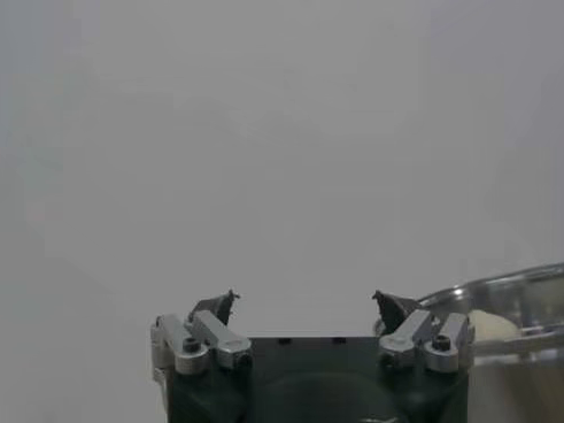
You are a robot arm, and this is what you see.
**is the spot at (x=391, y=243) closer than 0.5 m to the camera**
nope

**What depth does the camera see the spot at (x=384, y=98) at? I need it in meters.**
0.765 m

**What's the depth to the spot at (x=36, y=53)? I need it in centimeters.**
69.8 cm

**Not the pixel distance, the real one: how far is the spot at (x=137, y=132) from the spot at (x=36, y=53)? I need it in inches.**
9.3 in

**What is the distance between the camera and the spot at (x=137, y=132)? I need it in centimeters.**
70.8 cm

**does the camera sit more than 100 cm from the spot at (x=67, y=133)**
nope

